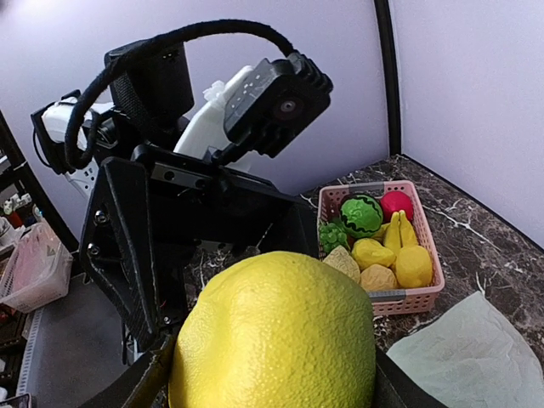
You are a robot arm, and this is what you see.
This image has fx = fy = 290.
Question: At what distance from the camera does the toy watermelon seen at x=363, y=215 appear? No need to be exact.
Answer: 0.49 meters.

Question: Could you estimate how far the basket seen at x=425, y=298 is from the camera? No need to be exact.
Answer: Depth: 0.39 meters.

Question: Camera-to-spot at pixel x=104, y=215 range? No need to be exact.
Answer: That's 0.12 meters.

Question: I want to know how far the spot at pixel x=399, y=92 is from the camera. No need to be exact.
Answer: Close to 0.76 meters.

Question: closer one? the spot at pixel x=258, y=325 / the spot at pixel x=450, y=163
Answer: The spot at pixel x=258, y=325.

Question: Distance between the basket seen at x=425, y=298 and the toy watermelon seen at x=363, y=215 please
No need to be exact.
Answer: approx 0.18 meters

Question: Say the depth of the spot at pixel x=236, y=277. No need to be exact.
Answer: 0.08 meters or so.

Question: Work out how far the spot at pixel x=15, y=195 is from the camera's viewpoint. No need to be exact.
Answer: The depth is 0.88 meters.

